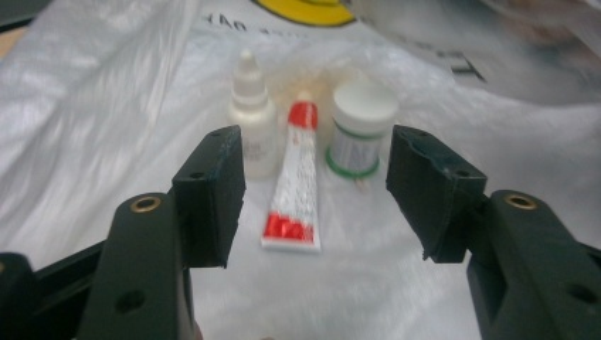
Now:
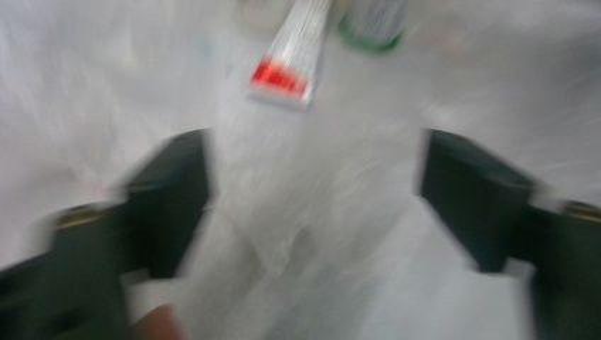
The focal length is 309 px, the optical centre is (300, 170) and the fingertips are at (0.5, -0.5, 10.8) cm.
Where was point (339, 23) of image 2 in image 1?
[325, 153]
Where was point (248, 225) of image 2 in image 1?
out of view
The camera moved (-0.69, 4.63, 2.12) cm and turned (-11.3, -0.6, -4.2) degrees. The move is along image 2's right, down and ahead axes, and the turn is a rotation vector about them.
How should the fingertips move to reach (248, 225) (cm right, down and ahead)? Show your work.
Match in image 1: out of view, so can't triangulate
Depth by eye: about 12.7 cm
Right of the camera = (x - centre x) * depth / focal length = (248 - 300) * 12.7 / 309 = -2.1 cm
Down from the camera = (y - centre y) * depth / focal length = (225 - 170) * 12.7 / 309 = 2.3 cm
Offset = (right, down, depth) - fingertips = (-2.1, 2.3, 12.7) - (0.5, -0.5, 10.8) = (-2.6, 2.8, 1.9) cm
Between the fingers? no
